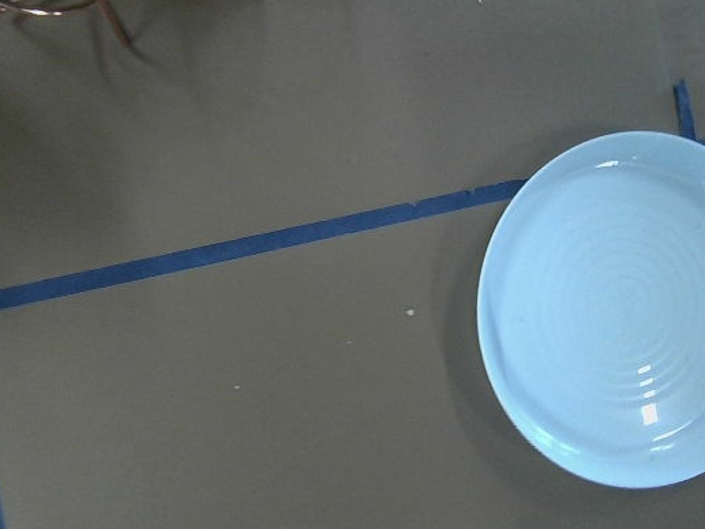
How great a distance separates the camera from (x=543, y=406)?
1.136 ft

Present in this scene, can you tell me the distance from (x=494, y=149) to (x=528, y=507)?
19.5 cm

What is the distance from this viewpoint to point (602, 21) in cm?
35.8

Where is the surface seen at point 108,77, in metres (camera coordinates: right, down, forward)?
(-0.122, -0.094, 0.312)

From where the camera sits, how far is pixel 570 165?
0.342 meters

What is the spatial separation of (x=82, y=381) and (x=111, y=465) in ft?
0.145

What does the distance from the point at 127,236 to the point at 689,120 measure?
1.040 ft

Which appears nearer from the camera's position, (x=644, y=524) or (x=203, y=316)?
(x=203, y=316)

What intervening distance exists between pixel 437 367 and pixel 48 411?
0.197 meters

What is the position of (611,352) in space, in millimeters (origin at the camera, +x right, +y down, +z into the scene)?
(143, 48, 355)

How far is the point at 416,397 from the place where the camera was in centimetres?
33.8

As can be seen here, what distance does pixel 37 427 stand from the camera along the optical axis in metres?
0.305

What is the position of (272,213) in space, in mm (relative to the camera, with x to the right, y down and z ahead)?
(-41, -26, 325)

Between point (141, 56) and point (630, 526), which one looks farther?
point (630, 526)

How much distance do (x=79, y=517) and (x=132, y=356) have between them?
82mm

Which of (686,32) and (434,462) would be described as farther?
(686,32)

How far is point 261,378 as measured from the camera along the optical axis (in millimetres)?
324

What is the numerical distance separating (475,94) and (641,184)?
106 millimetres

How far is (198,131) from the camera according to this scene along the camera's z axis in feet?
1.047

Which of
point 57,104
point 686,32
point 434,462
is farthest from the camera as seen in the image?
point 686,32

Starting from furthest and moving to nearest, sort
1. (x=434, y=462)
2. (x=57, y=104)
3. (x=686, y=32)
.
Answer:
1. (x=686, y=32)
2. (x=434, y=462)
3. (x=57, y=104)

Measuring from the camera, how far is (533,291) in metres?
0.347

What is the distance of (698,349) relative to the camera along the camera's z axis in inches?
14.32
